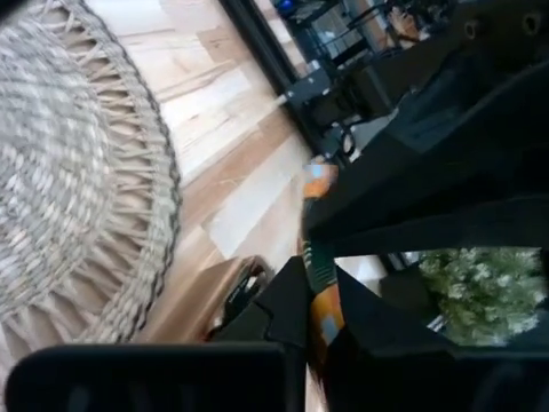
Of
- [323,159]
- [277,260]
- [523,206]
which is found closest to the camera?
[523,206]

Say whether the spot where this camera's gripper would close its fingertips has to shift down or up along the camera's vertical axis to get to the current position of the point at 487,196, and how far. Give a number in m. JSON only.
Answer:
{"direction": "up", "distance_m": 0.023}

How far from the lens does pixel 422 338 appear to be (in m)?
0.06

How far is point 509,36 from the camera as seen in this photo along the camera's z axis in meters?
0.09

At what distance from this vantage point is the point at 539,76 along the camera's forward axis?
0.251 ft

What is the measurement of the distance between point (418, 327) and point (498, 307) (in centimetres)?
49.9

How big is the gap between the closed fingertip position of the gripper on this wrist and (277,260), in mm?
310

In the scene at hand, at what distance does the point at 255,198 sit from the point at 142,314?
0.652ft

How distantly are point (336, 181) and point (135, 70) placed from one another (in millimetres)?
299

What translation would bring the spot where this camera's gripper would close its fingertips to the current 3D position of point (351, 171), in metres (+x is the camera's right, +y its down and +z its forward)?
(0.012, -0.030, -0.001)

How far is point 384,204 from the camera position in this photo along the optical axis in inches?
3.83

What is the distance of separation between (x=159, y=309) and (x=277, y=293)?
22.1cm

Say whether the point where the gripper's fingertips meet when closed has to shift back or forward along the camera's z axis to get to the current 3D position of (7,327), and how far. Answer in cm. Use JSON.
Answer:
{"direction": "forward", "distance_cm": 8.7}

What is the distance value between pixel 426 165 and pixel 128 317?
22.7 cm

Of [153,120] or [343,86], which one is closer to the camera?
[153,120]

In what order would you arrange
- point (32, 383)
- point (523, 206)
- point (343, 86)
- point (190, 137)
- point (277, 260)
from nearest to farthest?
point (32, 383)
point (523, 206)
point (190, 137)
point (277, 260)
point (343, 86)

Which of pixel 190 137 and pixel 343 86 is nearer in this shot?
pixel 190 137

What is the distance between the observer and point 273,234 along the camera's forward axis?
429 mm

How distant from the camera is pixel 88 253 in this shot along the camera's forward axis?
0.25 metres

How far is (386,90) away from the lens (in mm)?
494

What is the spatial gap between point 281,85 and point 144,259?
0.38m

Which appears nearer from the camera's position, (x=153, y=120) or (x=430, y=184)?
(x=430, y=184)

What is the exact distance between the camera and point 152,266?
0.922 ft

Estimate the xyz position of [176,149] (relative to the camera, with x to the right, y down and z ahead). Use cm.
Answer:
(-9.3, -5.4, 35.3)

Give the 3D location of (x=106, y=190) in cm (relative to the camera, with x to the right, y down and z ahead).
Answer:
(-12.4, -1.1, 27.4)

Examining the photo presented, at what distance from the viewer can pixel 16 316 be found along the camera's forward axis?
202mm

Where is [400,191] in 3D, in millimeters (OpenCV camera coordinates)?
(32, -4, 95)
